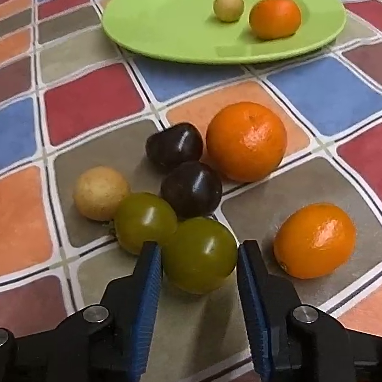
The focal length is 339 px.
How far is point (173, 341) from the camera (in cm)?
12.4
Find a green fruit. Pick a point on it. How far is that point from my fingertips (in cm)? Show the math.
Where the fingertips would meet: at (202, 252), depth ≈ 12.9 cm
Green fruit: at (199, 255), depth ≈ 12.1 cm
Forward = object depth − fingertip depth = 12.1 − 12.9 = -0.8 cm
Right of the fingertips ≈ -0.1 cm
Down from the fingertips ≈ -0.1 cm
Total distance = √(forward² + right² + down²) = √((-0.8)² + (-0.1)² + (-0.1)²) = 0.8 cm
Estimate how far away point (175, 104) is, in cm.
21.8
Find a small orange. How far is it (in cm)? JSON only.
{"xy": [315, 240], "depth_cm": 12.4}
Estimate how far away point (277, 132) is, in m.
0.157
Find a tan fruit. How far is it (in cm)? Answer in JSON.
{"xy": [228, 5], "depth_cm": 26.6}
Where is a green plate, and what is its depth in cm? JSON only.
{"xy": [172, 22], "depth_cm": 28.9}
